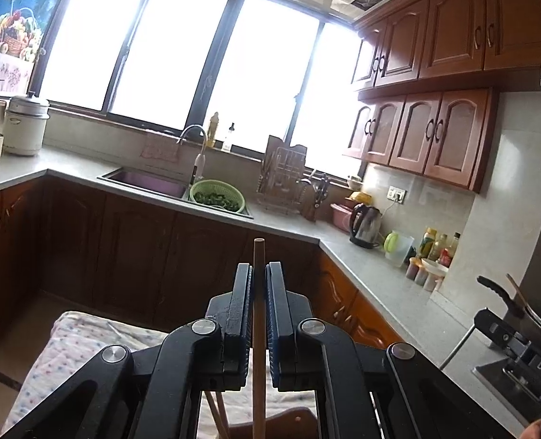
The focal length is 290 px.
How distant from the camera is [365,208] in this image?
157.3 cm

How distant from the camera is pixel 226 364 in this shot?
6.7 centimetres

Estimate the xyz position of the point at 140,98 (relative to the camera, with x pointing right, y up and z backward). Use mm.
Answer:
(-912, 840, -1798)

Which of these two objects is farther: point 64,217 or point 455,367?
point 64,217

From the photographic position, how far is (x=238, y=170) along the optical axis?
1.840m

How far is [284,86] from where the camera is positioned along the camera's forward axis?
1.966 m

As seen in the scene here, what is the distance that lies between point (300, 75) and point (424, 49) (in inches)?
41.26

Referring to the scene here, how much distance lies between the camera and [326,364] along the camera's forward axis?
62 mm

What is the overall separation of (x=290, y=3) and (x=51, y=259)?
2.316 metres

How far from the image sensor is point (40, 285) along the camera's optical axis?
1.262m

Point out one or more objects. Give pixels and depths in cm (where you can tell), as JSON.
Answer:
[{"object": "green colander", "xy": [217, 196], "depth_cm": 162.5}, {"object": "wooden chopstick", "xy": [258, 363]}, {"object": "kettle", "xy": [365, 219], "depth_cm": 157.7}, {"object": "wok", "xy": [521, 303]}]

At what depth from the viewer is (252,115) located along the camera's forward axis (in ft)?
6.485

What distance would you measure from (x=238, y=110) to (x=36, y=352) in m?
1.931

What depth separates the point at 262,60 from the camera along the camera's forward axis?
6.181ft

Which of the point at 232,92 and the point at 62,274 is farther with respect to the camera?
the point at 232,92

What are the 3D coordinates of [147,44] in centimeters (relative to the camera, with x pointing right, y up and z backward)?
(-86.8, 123.9, -168.8)

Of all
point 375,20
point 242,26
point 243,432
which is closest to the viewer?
point 243,432

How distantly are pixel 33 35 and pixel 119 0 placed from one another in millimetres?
702
